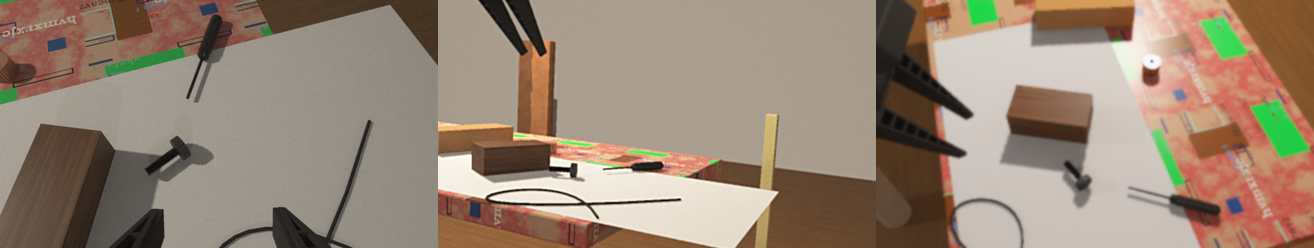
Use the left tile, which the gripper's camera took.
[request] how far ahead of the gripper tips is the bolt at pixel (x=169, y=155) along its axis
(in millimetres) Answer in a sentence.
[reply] The gripper's remaining advance to be level with the bolt at pixel (x=169, y=155) is 200 mm.
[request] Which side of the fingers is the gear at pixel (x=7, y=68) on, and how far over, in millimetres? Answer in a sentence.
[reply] Measured left/right from the fingertips, the gear at pixel (x=7, y=68) sits 234 mm to the left.
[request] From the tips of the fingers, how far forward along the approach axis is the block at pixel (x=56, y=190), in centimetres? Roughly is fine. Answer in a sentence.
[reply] The axial distance from the jaws to the block at pixel (x=56, y=190) is 15 cm.
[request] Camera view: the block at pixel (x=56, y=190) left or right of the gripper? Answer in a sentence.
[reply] The lateral correction needed for the block at pixel (x=56, y=190) is to the left.
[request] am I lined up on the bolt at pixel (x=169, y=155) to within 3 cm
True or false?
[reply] false
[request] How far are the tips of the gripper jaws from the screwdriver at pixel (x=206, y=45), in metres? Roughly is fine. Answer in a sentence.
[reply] Measured at the fingertips, my distance to the screwdriver at pixel (x=206, y=45) is 0.29 m.
